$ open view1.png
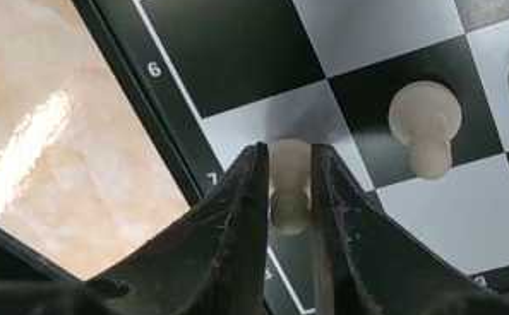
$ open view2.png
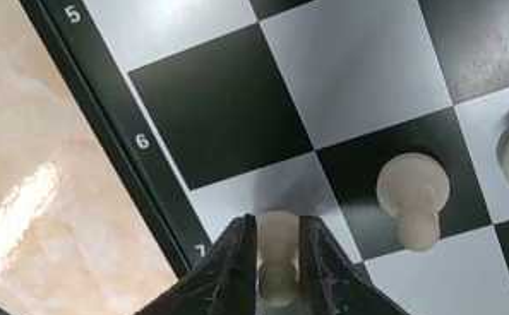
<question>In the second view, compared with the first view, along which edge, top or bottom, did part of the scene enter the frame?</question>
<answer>Top.</answer>
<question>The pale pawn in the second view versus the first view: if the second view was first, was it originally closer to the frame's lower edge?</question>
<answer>Yes.</answer>
